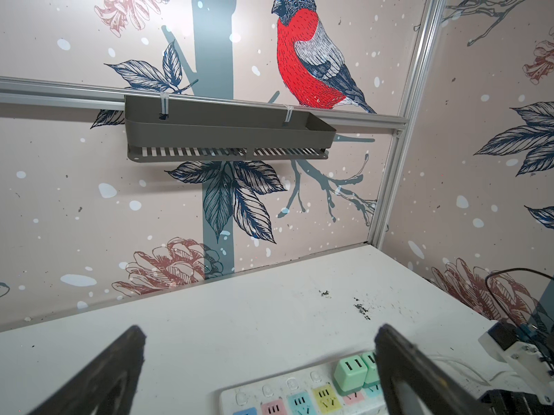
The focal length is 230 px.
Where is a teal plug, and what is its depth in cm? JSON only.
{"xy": [351, 369], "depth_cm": 35.5}
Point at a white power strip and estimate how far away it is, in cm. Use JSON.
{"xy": [300, 392], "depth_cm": 36.2}
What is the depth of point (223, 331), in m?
0.487
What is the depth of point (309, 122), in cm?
57.1
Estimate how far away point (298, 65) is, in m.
0.588
